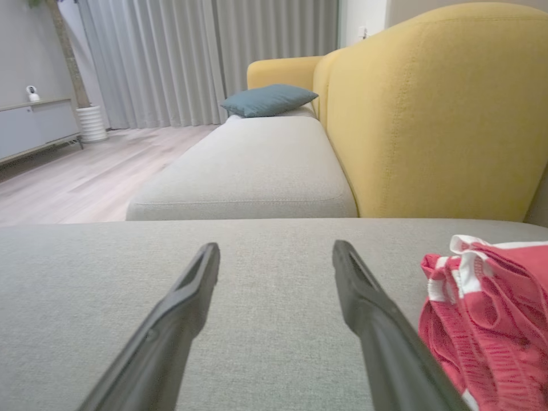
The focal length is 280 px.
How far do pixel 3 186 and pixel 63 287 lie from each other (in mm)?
2338

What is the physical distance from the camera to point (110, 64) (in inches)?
141.84

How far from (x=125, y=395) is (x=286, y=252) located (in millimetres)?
308

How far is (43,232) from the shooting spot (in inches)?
18.68

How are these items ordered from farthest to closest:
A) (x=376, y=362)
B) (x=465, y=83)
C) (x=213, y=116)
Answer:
(x=213, y=116) → (x=465, y=83) → (x=376, y=362)

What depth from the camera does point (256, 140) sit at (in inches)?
40.52

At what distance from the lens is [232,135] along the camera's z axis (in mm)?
1137

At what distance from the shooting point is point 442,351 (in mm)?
201

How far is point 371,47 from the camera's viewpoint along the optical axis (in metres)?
0.689

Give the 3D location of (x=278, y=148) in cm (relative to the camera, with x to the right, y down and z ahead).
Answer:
(1.5, -18.1, 91.0)

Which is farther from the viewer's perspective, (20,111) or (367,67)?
(20,111)

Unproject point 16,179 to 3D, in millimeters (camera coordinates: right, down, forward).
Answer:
(-1942, -199, 2066)

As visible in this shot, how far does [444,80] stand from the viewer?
0.453 meters

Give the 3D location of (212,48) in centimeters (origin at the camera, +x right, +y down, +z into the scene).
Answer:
(-73.2, -185.3, 344.0)

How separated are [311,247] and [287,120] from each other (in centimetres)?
114.7

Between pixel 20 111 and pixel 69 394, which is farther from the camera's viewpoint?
pixel 20 111

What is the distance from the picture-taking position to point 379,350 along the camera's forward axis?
6.7 centimetres

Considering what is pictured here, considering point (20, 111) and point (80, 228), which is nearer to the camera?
point (80, 228)

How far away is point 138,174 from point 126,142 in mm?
1342

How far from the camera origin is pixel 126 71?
3618 millimetres

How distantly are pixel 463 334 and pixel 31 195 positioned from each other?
7.447 feet

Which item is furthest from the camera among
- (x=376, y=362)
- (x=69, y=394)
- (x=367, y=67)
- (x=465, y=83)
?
(x=367, y=67)

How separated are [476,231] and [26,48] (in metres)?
3.761
